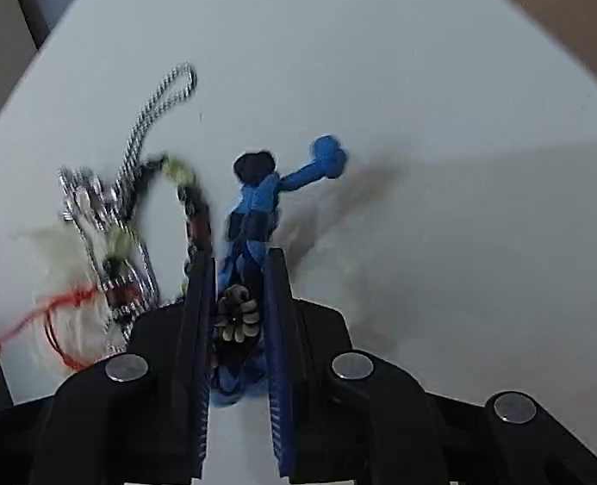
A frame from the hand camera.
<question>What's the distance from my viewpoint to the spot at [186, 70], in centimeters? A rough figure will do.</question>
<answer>21cm</answer>
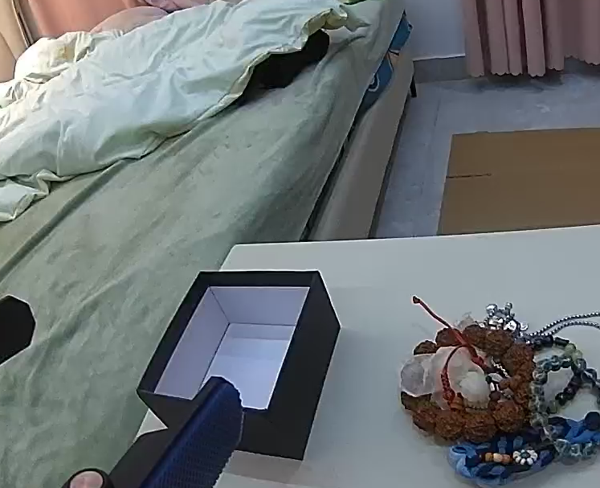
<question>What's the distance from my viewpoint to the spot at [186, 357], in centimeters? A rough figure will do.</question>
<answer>36cm</answer>
